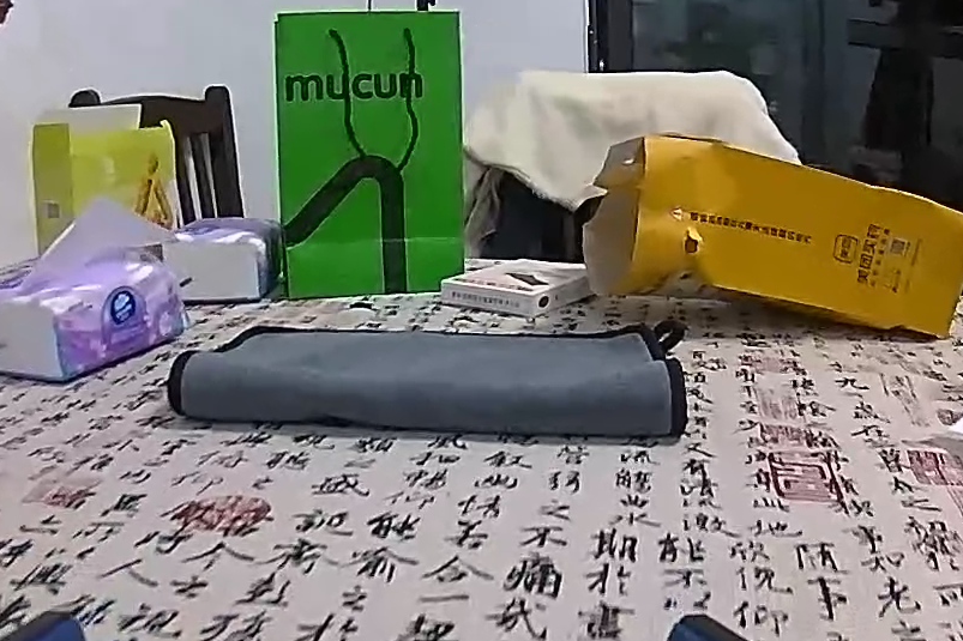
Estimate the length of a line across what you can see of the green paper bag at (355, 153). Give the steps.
Actual size ~ 17.1 cm
Endpoints: (278, 155), (461, 152)
Size in the image = sqrt((461 - 278)**2 + (155 - 152)**2) = 183 px
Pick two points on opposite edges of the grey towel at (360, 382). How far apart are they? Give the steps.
Actual size ~ 28.8 cm
Endpoints: (169, 384), (682, 381)
Size in the image = sqrt((682 - 169)**2 + (384 - 381)**2) = 513 px
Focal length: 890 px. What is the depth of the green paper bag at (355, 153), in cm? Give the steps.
Distance = focal length * actual size / size in the image = 890 * 17.1 / 183 = 83.2 cm
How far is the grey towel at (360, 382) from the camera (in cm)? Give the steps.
Distance = focal length * actual size / size in the image = 890 * 28.8 / 513 = 50.0 cm
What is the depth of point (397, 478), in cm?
43.3
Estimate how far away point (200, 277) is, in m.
0.817
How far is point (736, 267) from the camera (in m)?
0.644
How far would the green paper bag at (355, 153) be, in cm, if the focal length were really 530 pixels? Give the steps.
Distance = focal length * actual size / size in the image = 530 * 17.1 / 183 = 49.5 cm
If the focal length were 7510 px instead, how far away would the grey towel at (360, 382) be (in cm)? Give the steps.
Distance = focal length * actual size / size in the image = 7510 * 28.8 / 513 = 421.6 cm
